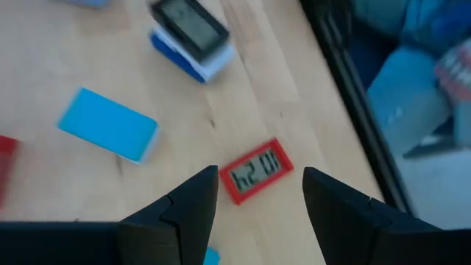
estimated width of the teal block (inches)	1.4
the teal block size along longest axis (inches)	2.6
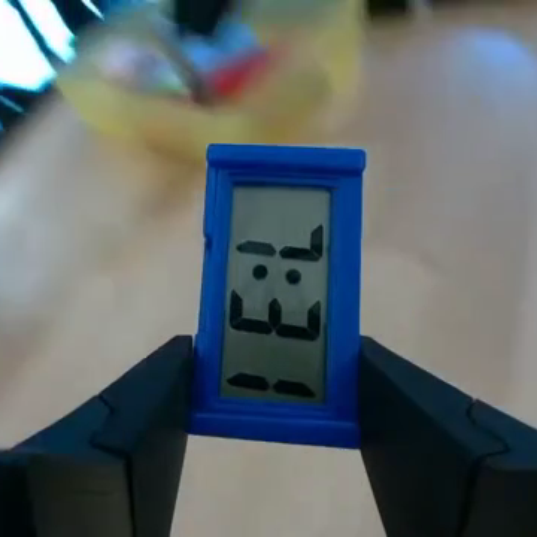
estimated width of the small blue digital clock (inches)	1.3
the small blue digital clock size along longest axis (inches)	2.4
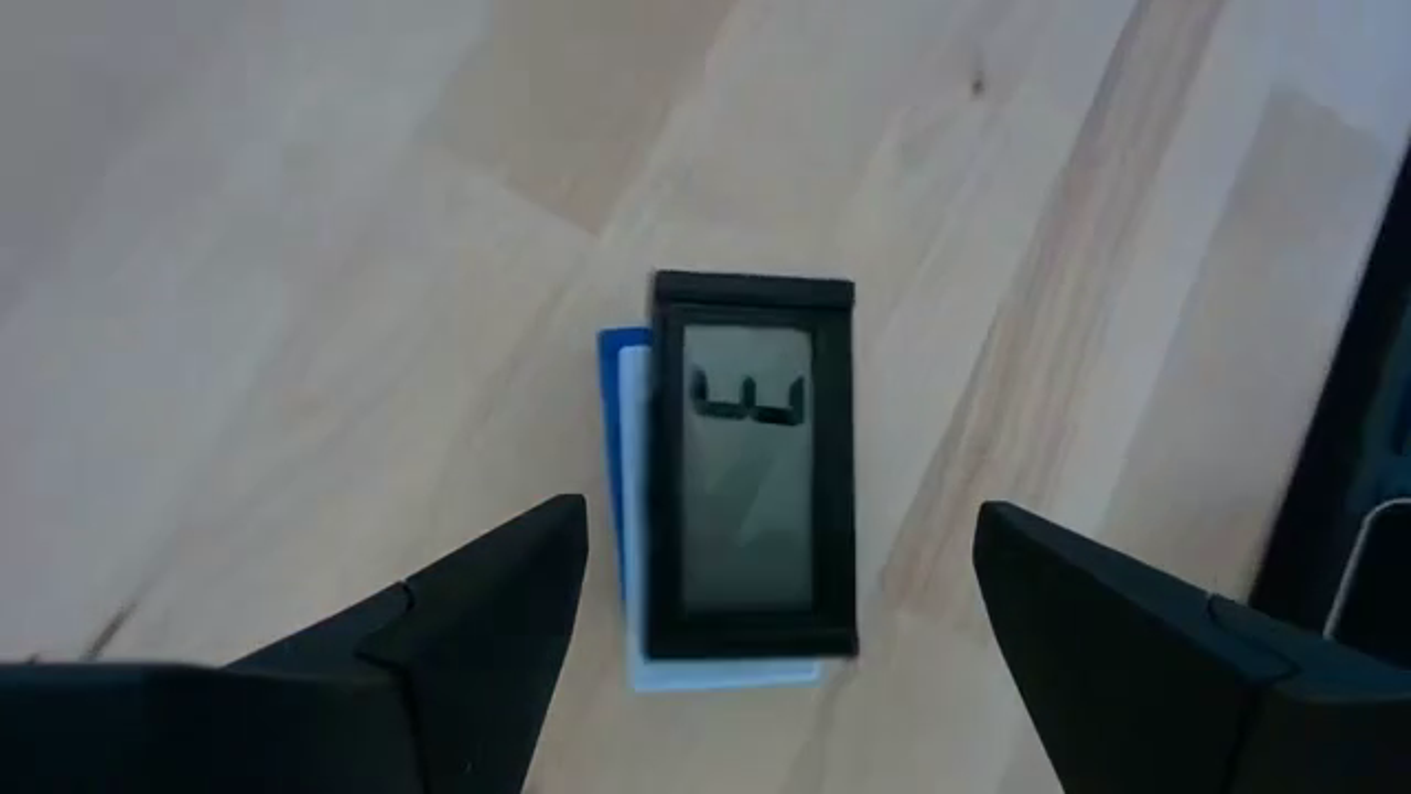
estimated width of the grey screen (inches)	0.9
the grey screen size along longest axis (inches)	1.9
